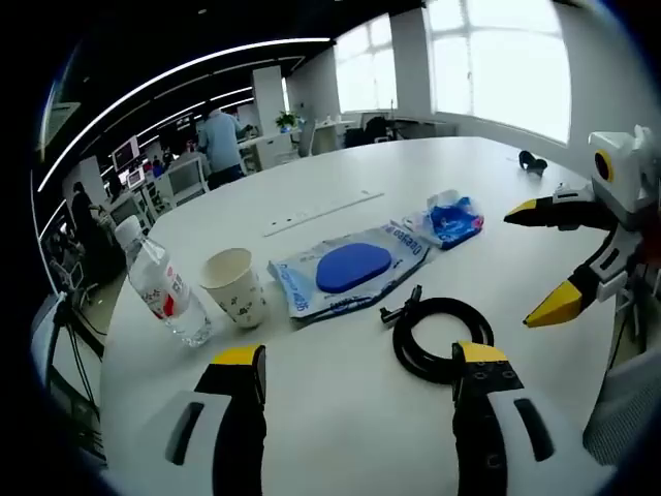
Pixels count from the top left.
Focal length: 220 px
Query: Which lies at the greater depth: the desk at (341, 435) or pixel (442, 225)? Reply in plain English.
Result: Of the desk at (341, 435) and pixel (442, 225), the more distant from the viewpoint is pixel (442, 225).
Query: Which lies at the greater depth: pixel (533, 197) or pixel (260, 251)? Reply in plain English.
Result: Of pixel (533, 197) and pixel (260, 251), the more distant from the viewpoint is pixel (533, 197).
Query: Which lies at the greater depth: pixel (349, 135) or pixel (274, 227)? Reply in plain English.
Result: Of pixel (349, 135) and pixel (274, 227), the more distant from the viewpoint is pixel (349, 135).
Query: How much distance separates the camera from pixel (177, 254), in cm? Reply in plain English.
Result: The camera sees pixel (177, 254) at a depth of 40.2 cm.
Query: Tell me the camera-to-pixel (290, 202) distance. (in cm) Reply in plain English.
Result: The camera sees pixel (290, 202) at a depth of 53.0 cm.
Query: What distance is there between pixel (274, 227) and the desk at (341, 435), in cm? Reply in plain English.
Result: The distance from pixel (274, 227) to the desk at (341, 435) is 39.1 cm.
